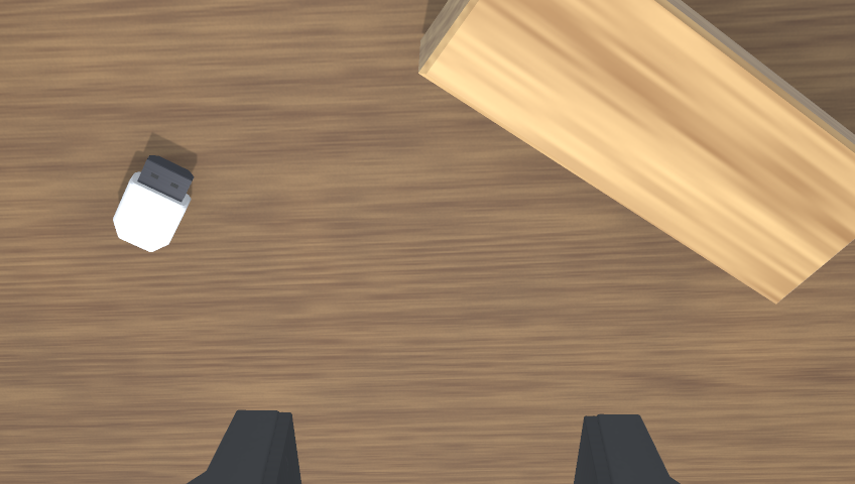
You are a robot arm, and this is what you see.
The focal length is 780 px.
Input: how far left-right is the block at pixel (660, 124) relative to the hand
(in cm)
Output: 5.6 centimetres right
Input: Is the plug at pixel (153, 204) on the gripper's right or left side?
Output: left
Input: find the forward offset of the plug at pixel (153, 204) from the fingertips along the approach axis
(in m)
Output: roughly 0.104 metres
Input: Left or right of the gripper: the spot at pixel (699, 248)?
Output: right
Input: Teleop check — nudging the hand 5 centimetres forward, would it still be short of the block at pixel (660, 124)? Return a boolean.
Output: true
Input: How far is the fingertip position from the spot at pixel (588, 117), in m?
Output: roughly 0.097 metres
